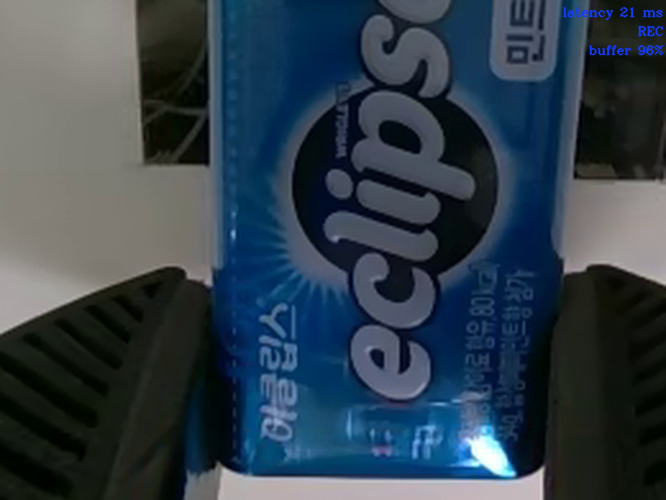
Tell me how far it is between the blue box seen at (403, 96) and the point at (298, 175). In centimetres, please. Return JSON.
{"answer_cm": 1.4}
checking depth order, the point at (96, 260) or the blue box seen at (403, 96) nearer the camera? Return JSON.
{"answer": "blue box seen at (403, 96)"}
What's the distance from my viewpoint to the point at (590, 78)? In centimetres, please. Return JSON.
{"answer_cm": 12.8}
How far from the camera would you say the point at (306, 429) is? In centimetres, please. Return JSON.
{"answer_cm": 11.4}
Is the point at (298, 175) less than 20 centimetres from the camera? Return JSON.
{"answer": true}
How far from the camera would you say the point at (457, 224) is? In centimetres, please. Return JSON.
{"answer_cm": 10.5}
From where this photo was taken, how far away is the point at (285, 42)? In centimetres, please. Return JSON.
{"answer_cm": 9.9}
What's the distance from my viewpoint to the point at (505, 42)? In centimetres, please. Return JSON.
{"answer_cm": 9.8}
